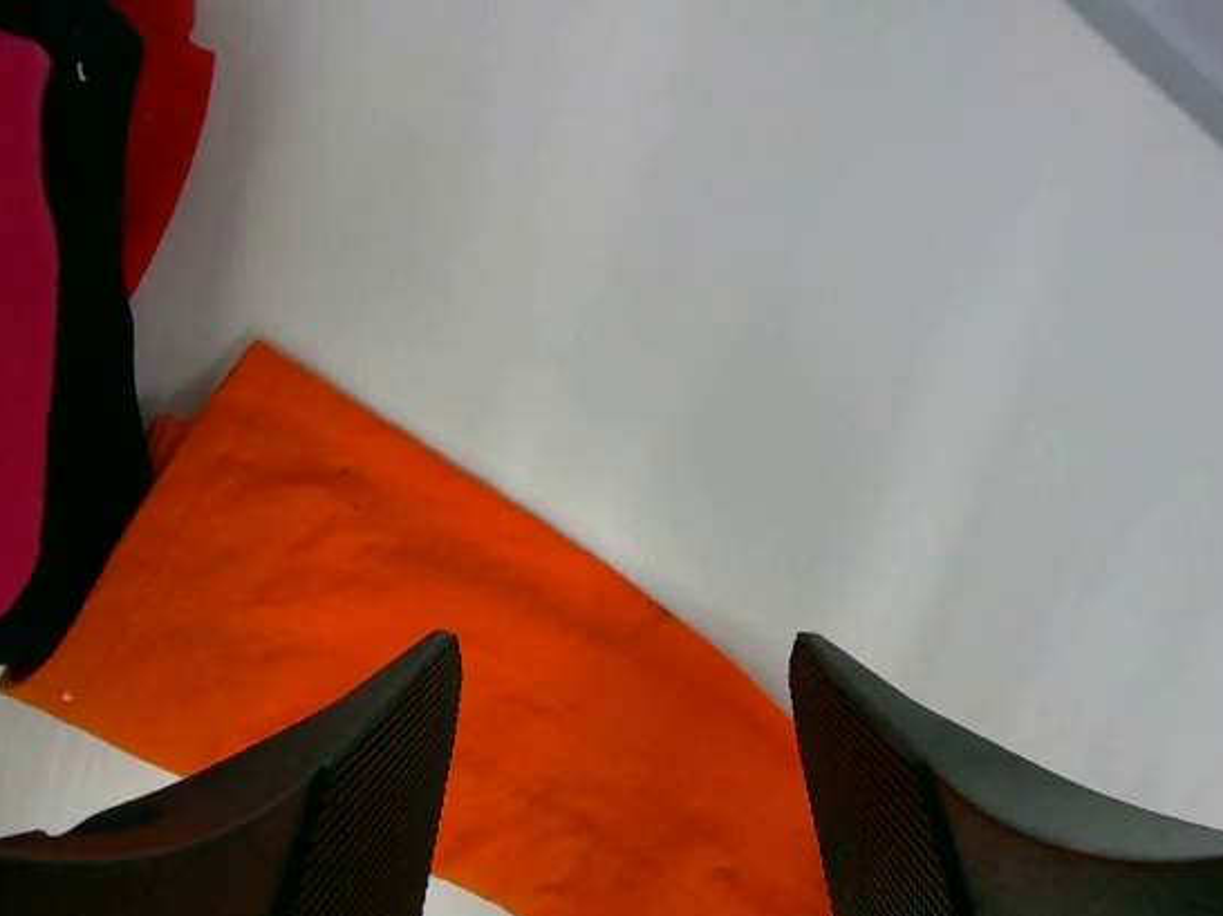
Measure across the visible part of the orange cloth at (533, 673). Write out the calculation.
True span ≈ 14.3 cm
Edge pixels: (437, 872), (591, 556)
Apparent span = √((591 − 437)² + (872 − 556)²) = 352 px
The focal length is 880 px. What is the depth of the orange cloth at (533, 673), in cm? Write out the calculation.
Distance = focal length × true span ÷ apparent span = 880 × 14.3 ÷ 352 = 35.8 cm
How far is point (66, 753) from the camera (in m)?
0.304
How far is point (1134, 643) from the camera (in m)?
0.479
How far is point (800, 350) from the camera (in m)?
0.370
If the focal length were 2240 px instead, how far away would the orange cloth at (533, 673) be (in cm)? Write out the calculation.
Distance = focal length × true span ÷ apparent span = 2240 × 14.3 ÷ 352 = 91.0 cm
